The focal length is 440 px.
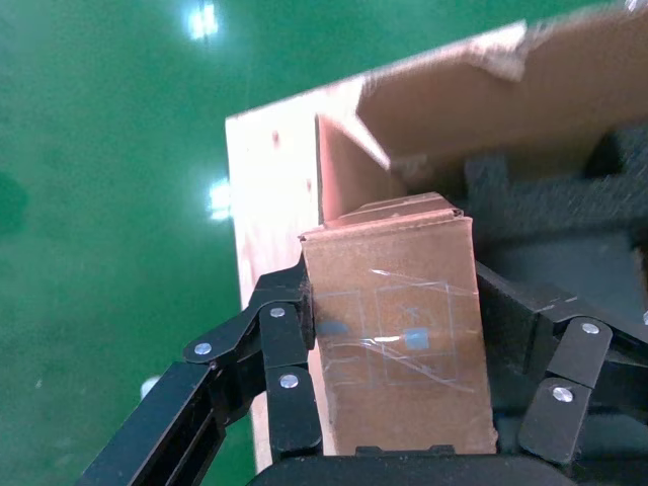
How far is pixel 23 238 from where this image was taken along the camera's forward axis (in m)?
0.728

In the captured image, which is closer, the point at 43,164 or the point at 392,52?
the point at 392,52

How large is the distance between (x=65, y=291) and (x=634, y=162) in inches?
29.07

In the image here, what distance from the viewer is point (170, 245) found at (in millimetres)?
620

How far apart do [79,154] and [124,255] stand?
0.180m

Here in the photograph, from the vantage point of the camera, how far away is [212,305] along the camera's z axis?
59.2 centimetres

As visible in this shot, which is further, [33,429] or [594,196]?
[33,429]

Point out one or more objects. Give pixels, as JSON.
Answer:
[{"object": "carton", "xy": [569, 70]}, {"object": "box", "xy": [397, 353]}]

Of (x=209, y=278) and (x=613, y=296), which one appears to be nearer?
(x=613, y=296)

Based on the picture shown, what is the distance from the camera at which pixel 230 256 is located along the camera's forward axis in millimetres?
584

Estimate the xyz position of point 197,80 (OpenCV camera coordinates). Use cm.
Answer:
(-17.2, -22.3, 61.6)

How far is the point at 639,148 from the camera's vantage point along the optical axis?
0.989 feet

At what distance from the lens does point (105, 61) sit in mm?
681

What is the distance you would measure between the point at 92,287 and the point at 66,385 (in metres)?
0.156

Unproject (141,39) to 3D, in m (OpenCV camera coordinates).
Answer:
(-0.264, -0.295, 0.657)

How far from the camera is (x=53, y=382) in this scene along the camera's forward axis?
2.264ft

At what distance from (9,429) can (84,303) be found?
255 mm

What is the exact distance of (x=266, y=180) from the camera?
55.7 cm
